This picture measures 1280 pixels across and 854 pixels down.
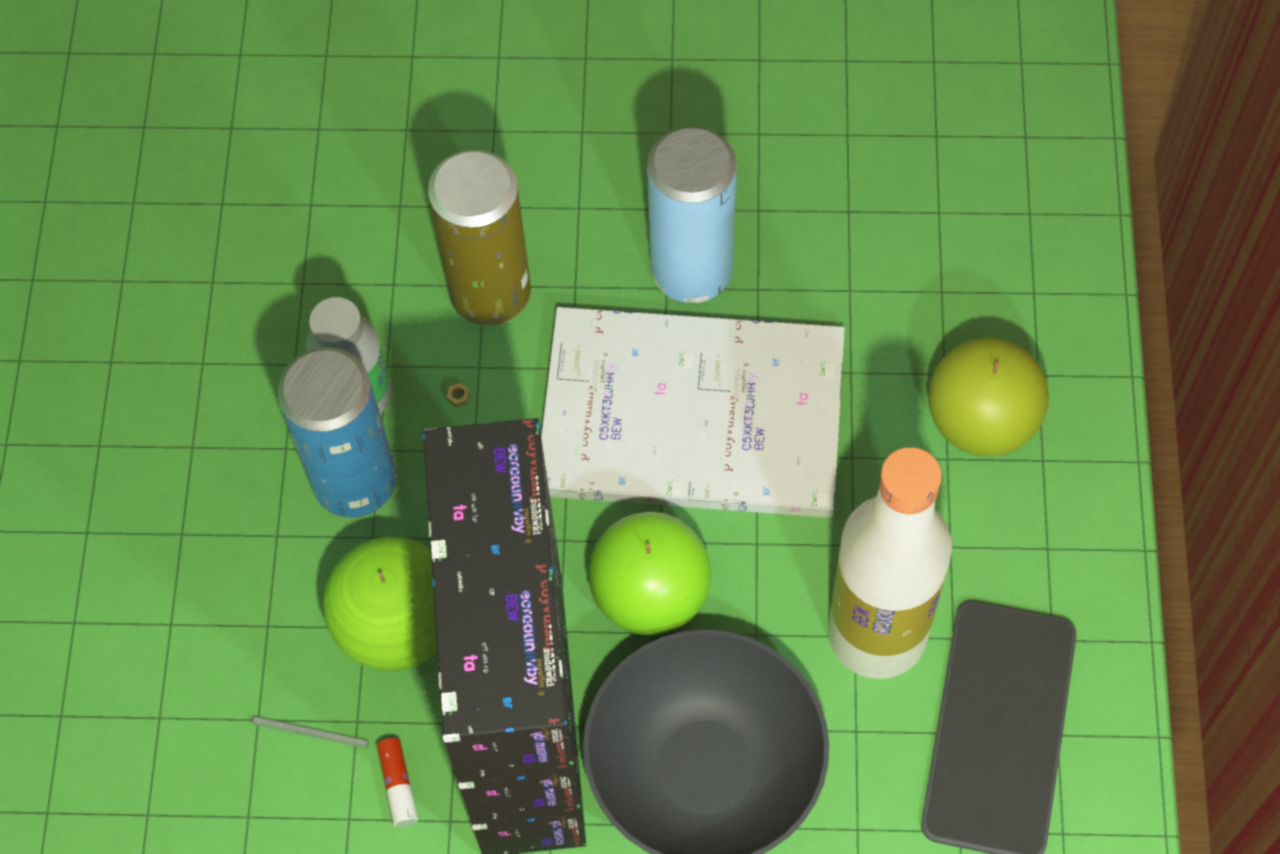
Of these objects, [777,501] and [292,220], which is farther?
[292,220]

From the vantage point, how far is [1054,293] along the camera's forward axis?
1.455 meters

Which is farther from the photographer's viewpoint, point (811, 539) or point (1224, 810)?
point (1224, 810)

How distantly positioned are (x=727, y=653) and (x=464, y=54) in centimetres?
47.7

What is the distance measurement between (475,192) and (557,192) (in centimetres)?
16.1

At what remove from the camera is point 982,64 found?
5.024ft

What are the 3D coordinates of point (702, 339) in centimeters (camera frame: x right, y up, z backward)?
(3.9, 5.5, -143.1)

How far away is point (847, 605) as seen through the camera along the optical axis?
127.2 cm

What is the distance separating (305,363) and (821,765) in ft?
1.220

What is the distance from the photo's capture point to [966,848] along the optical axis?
4.265 ft

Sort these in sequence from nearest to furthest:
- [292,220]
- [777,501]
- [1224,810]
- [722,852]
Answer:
[722,852], [777,501], [292,220], [1224,810]

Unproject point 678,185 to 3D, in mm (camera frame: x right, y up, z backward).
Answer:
(23, 143, -1340)

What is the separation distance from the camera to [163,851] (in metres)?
1.312

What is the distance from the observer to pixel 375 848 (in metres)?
1.310

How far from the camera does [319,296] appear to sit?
146.6 centimetres

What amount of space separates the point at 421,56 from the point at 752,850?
60.0 cm

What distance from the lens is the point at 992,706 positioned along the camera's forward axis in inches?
52.37
